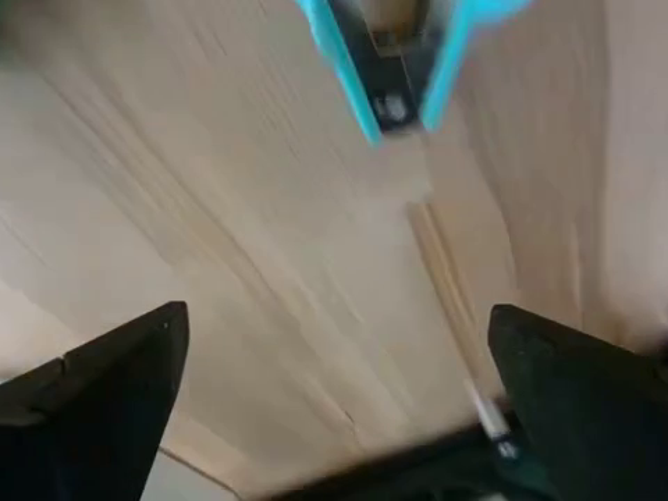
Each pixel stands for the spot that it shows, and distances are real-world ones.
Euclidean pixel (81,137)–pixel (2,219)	0.037 metres
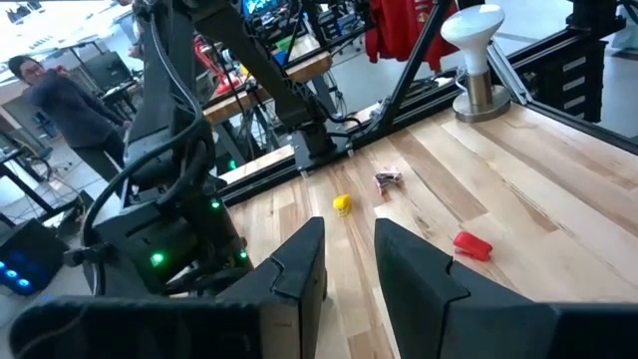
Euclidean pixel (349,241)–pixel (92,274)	0.321 metres
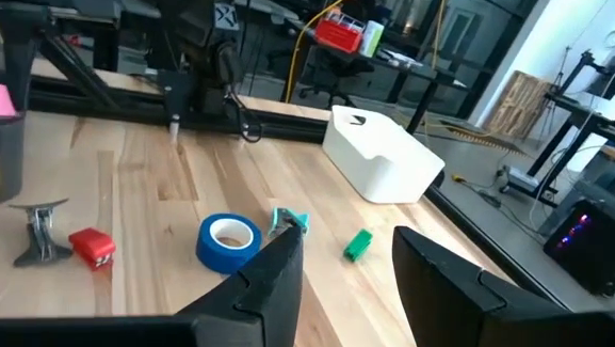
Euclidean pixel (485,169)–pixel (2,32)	4.141 metres
